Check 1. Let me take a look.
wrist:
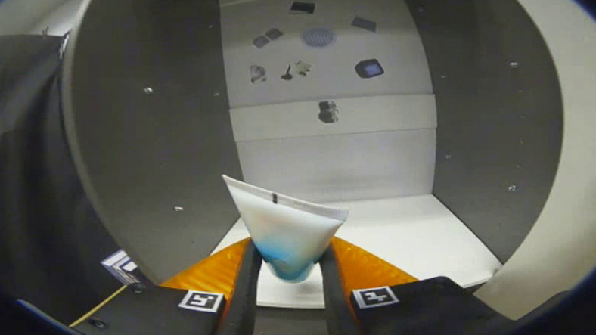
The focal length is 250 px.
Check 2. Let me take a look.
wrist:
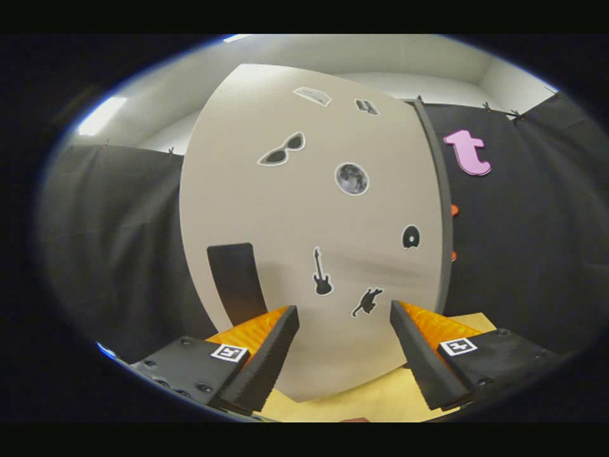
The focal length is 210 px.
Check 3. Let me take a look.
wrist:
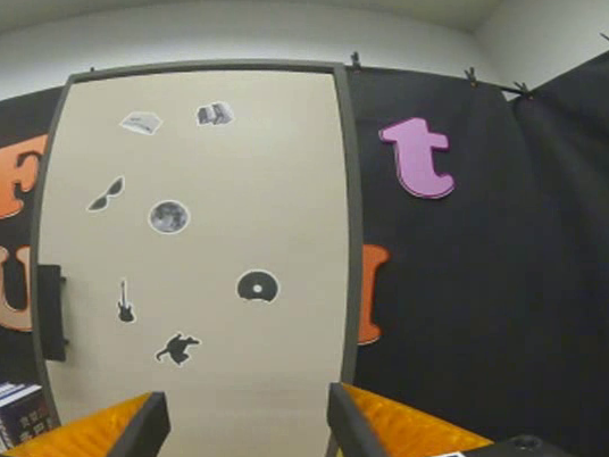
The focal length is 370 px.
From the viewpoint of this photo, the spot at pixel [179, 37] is 123.5 cm away.
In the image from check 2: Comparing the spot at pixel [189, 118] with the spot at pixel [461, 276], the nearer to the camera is the spot at pixel [461, 276].
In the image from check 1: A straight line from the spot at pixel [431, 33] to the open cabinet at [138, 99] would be 45.6 cm long.
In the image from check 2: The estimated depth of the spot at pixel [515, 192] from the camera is 52.1 cm.
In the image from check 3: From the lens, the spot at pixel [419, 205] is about 93.1 cm away.
